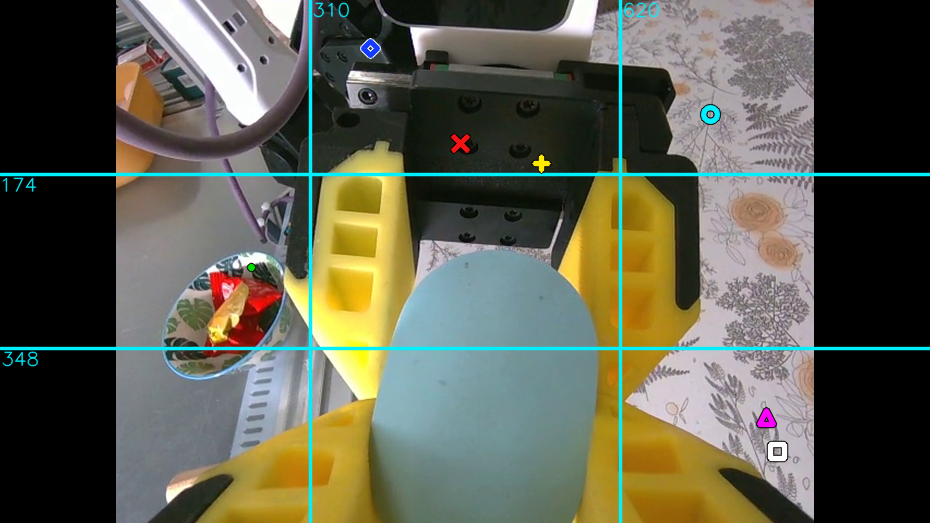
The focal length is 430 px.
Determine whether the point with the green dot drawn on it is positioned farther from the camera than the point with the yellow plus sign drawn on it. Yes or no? Yes
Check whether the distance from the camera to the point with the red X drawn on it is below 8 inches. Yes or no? Yes
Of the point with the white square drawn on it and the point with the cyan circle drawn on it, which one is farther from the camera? The point with the cyan circle drawn on it
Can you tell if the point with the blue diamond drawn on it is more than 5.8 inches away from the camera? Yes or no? Yes
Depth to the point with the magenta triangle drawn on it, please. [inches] 11.1 inches
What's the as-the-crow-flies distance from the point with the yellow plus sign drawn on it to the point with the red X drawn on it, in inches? 1.0 inches
